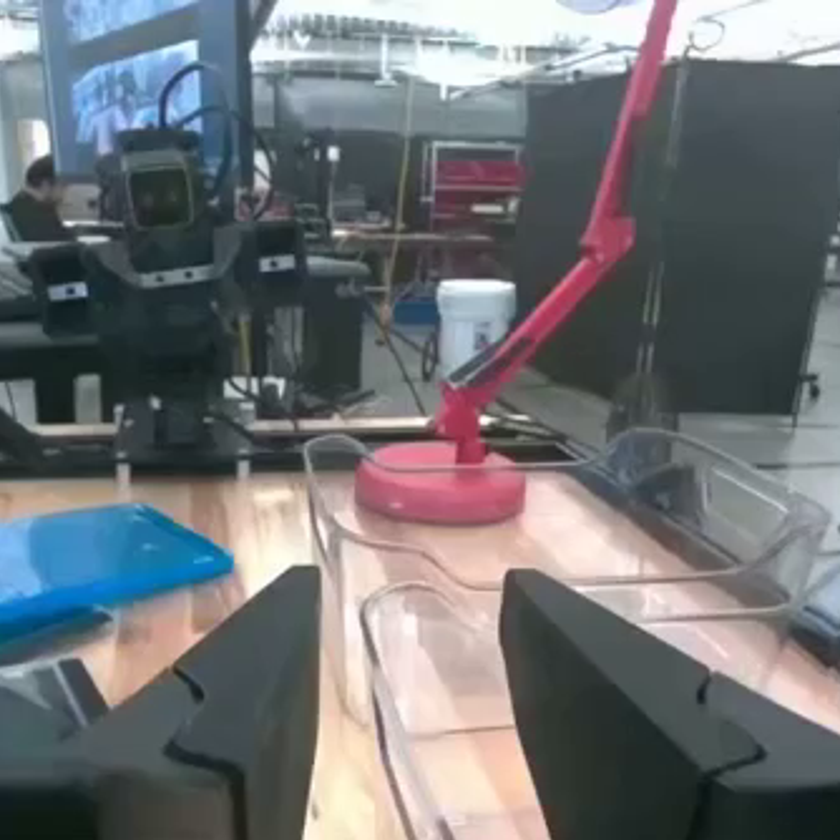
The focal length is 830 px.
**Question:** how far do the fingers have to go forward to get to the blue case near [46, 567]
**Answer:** around 354 mm

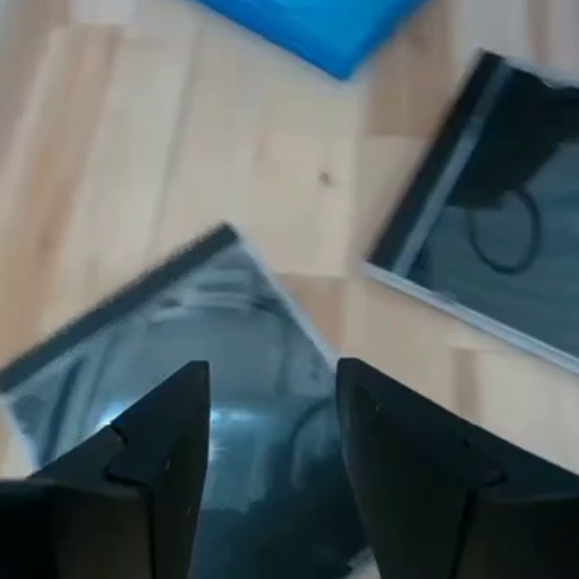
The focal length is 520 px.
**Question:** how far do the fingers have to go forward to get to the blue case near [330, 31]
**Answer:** around 204 mm

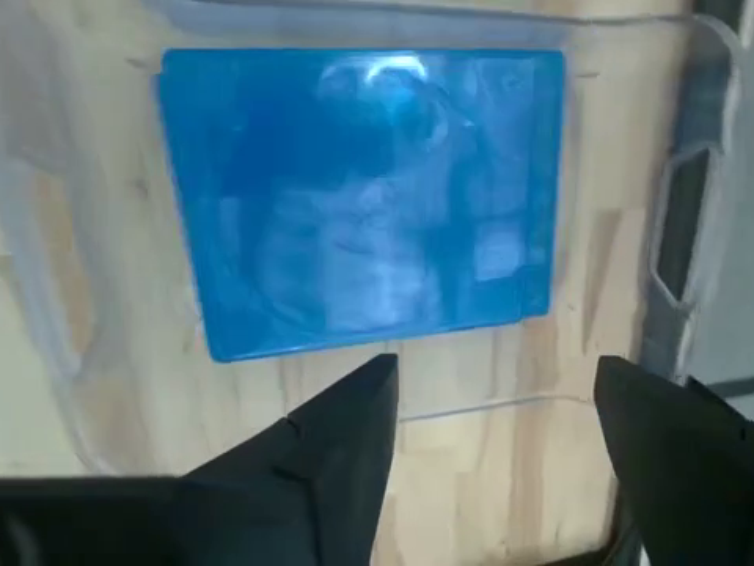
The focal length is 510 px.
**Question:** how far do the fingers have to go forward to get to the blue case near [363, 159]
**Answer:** around 143 mm

